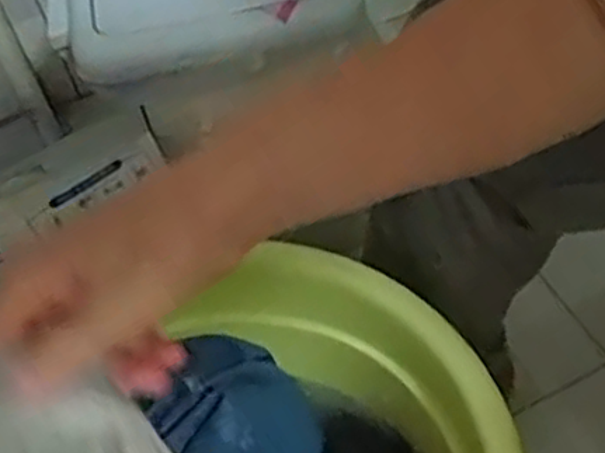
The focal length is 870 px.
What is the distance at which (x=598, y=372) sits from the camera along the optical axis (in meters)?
0.837

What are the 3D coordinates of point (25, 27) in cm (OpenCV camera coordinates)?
(-33.7, -24.6, 109.3)

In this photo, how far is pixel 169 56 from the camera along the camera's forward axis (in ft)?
2.296

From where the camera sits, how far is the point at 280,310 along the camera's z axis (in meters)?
0.573

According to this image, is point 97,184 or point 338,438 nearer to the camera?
point 338,438

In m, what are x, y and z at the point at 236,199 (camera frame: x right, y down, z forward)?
(-0.026, -0.011, 0.352)

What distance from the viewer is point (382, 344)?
0.544 metres

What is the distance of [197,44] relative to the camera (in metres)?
0.702

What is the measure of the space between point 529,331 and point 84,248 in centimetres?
59.5

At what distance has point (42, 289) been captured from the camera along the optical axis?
1.150ft

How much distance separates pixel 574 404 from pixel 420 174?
0.519 m

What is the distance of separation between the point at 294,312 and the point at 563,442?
376 millimetres

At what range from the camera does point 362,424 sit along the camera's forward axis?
62.2cm

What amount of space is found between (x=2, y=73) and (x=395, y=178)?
43.7 cm

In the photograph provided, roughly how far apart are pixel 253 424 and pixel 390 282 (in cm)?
13.3

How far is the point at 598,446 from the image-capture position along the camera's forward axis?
31.74 inches

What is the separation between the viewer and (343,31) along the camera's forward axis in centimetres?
72.7

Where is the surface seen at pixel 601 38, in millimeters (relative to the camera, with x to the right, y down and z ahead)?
(134, -84, 375)

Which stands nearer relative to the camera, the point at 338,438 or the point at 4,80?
the point at 338,438

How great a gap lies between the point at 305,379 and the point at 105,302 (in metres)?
0.315
